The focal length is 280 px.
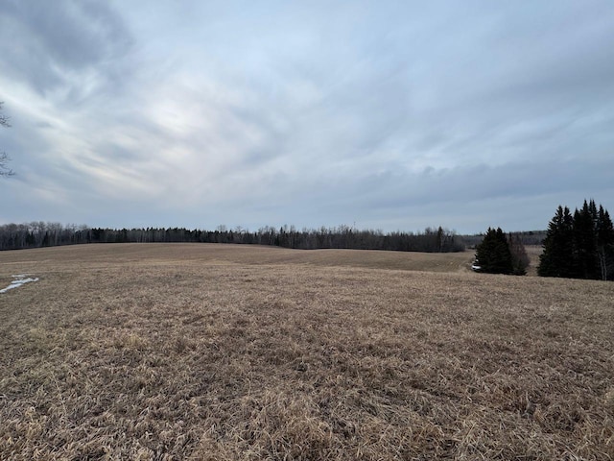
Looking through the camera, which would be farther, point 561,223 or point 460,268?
point 460,268

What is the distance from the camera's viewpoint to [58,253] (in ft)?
182

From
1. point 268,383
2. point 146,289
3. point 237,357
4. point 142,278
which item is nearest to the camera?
point 268,383

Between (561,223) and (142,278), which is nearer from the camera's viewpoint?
(142,278)

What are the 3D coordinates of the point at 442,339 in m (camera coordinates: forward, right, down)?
(6.32, 3.03, 2.43)

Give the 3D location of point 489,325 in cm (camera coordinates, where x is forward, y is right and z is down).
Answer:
(744, 480, 248)

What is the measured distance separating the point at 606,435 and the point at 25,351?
939 centimetres

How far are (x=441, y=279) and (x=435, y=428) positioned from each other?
47.2 feet

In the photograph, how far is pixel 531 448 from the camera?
3006 millimetres

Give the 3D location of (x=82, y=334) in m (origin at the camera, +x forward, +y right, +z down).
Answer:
(6.51, -5.17, 2.39)

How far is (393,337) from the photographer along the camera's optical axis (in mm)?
6332

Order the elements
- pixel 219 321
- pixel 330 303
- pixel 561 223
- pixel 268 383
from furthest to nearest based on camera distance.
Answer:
pixel 561 223, pixel 330 303, pixel 219 321, pixel 268 383

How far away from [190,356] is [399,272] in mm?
17186

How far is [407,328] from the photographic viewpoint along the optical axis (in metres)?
7.05

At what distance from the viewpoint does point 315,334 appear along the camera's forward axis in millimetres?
6543

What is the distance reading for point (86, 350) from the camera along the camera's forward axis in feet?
18.5

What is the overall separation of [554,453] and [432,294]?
346 inches

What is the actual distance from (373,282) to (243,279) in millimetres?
7243

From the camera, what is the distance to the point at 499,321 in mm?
7801

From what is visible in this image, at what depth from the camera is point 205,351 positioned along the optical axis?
5.57m

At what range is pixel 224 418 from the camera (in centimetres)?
360

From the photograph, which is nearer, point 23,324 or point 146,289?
point 23,324

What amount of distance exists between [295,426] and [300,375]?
4.76 feet
